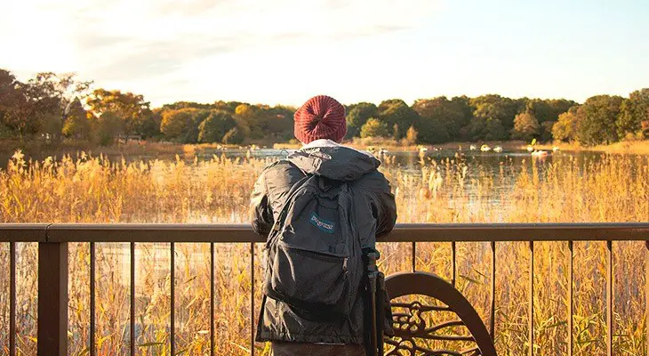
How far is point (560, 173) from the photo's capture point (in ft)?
43.0

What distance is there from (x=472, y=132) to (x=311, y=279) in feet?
155

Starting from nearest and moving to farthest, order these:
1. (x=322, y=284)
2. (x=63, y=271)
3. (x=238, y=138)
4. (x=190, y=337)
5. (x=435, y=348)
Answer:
(x=322, y=284) → (x=63, y=271) → (x=435, y=348) → (x=190, y=337) → (x=238, y=138)

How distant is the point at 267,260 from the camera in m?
1.92

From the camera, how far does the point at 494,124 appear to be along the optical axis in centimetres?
4534

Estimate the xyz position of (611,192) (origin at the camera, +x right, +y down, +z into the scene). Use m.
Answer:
(4.31, 0.22, 9.59)

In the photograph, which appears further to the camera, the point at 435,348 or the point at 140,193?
the point at 140,193

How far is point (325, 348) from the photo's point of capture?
1.91m

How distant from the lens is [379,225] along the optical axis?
2053mm

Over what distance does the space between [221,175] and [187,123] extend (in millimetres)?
29843

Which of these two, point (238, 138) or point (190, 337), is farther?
point (238, 138)

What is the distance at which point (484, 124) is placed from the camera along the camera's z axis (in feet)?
153

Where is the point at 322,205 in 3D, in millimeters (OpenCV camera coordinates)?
(-6, 79, 1853)

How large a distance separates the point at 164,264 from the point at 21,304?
5.93ft

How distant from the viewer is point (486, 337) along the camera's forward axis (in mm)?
2564

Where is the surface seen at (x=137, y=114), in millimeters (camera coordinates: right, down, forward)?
(-13979, -4748, 47656)

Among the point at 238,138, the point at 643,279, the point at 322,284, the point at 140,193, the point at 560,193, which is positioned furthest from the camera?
the point at 238,138

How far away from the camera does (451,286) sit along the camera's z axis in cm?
251

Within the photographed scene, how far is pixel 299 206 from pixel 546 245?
4.28 meters

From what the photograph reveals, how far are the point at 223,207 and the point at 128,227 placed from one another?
801cm

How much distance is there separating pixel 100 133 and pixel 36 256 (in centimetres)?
2656

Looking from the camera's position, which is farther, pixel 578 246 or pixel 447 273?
pixel 578 246

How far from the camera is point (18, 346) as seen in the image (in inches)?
178
